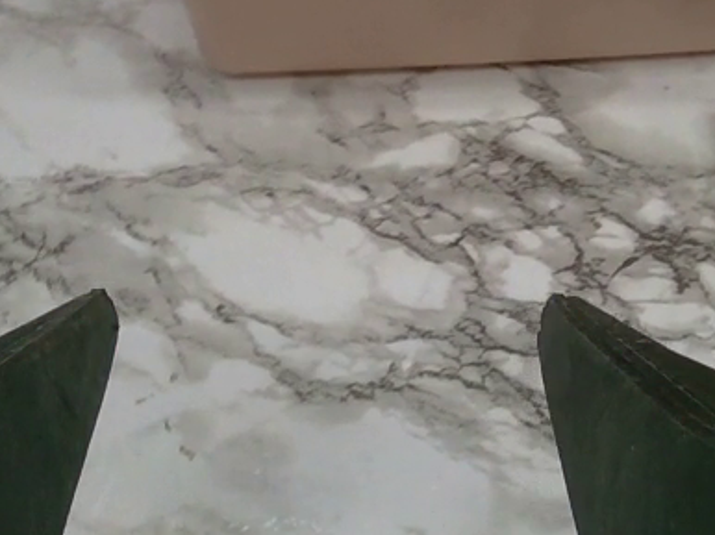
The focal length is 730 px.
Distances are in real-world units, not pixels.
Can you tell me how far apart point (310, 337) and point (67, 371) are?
0.507 feet

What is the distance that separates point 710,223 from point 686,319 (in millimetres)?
50

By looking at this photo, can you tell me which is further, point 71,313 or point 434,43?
point 434,43

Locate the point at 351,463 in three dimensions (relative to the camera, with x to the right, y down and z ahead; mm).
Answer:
(-2, 67, 254)

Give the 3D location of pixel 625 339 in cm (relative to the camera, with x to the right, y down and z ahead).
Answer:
(4.2, 1.1, 11.4)

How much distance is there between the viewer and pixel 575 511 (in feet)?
0.42

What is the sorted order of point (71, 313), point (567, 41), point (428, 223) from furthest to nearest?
point (567, 41)
point (428, 223)
point (71, 313)

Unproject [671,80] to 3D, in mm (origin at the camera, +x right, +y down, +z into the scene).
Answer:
(152, -91, 345)

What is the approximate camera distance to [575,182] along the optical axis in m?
0.31

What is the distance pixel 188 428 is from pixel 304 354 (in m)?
0.05

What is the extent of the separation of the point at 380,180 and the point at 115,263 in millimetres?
114

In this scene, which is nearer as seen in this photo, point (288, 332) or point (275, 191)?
point (288, 332)

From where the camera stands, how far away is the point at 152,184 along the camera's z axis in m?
0.31

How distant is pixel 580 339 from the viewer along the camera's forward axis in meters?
0.12

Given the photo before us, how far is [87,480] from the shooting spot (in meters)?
0.25

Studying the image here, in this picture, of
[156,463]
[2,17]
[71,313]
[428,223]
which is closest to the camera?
[71,313]

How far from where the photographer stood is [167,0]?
1.186 ft

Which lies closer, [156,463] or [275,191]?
[156,463]

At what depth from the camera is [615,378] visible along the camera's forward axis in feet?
0.35

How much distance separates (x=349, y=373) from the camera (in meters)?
0.27

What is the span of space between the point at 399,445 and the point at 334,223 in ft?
0.31

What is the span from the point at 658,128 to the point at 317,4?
166 mm

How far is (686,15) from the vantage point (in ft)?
1.04
